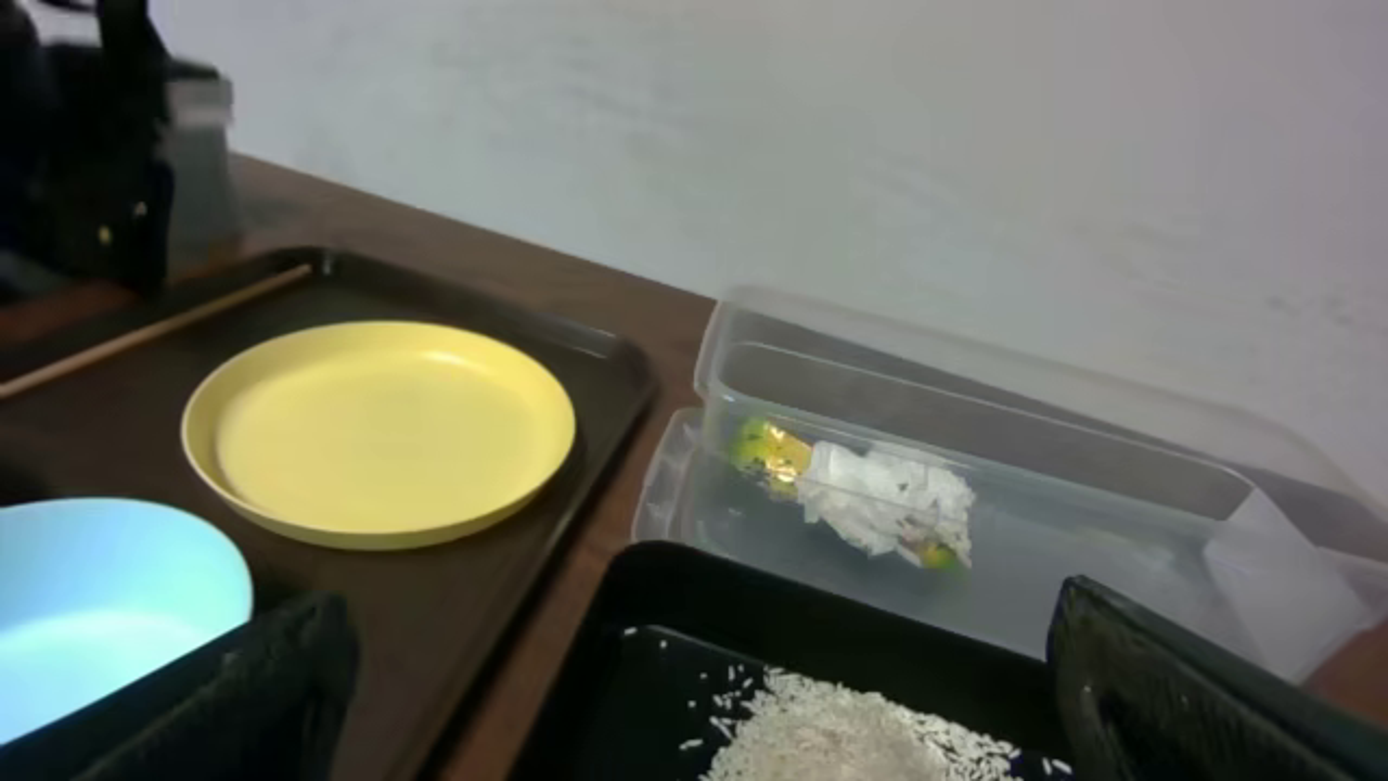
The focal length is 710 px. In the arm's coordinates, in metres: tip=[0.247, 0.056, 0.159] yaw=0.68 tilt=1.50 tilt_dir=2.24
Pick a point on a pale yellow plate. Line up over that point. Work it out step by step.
Pale yellow plate: at (378, 432)
Where the gripper would land: below the picture
Error right in the picture ~ -0.141 m
Error up in the picture ~ 0.249 m
Picture right, in the arm's axes = (cos(yaw), sin(yaw)) = (cos(0.68), sin(0.68)) = (0.778, 0.629)
Picture up, in the arm's axes = (-sin(yaw), cos(yaw)) = (-0.629, 0.778)
Move = error right * picture right + error up * picture up = -0.141 * (0.778, 0.629) + 0.249 * (-0.629, 0.778) = (-0.266, 0.105) m
Goal = tip + move = (0.247, 0.056) + (-0.266, 0.105) = (-0.019, 0.161) m
Length of the move = sqrt((-0.266)**2 + 0.105**2) = 0.286 m
Lined up to begin with (within 0.02 m)? 0.286 >= 0.02, so no
